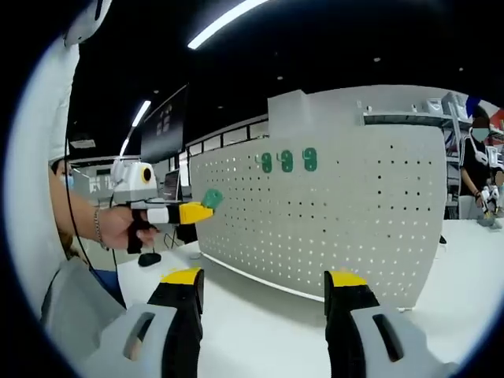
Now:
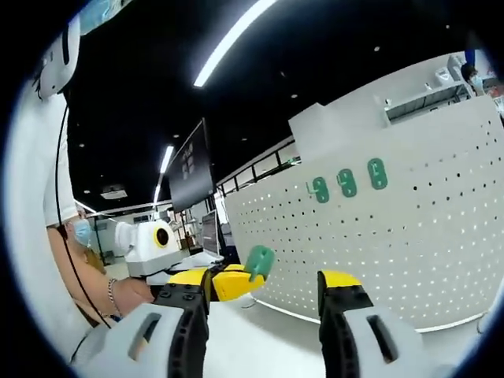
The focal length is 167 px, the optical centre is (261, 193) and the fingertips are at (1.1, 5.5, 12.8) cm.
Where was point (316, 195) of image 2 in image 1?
[262, 166]
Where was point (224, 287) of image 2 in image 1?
[186, 211]
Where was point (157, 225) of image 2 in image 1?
[145, 165]
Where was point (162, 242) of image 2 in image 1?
[146, 178]
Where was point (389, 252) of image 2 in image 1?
[320, 223]
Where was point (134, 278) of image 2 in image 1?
[120, 205]
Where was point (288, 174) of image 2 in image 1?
[246, 146]
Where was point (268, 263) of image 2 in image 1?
[217, 201]
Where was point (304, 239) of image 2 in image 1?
[249, 200]
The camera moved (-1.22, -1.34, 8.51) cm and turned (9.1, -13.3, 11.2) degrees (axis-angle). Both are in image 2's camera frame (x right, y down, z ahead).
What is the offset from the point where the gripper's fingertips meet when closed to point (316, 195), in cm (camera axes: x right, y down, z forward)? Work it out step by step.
Match in image 1: (262, 166)
Lens distortion: too large to triangulate
Depth ≈ 28.2 cm
Right of the camera ≈ 9.6 cm
Down from the camera ≈ 0.4 cm
From the fingertips = (right, down, depth) - fingertips = (9.6, 0.4, 28.2) - (1.1, 5.5, 12.8) = (8.5, -5.1, 15.4) cm
Between the fingers? no
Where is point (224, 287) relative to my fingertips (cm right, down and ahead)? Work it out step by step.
Match in image 1: (186, 211)
Lens distortion: too large to triangulate
Depth ≈ 14.4 cm
Right of the camera ≈ -3.7 cm
Down from the camera ≈ 9.3 cm
From the fingertips = (right, down, depth) - fingertips = (-3.7, 9.3, 14.4) - (1.1, 5.5, 12.8) = (-4.8, 3.8, 1.6) cm
Between the fingers? no
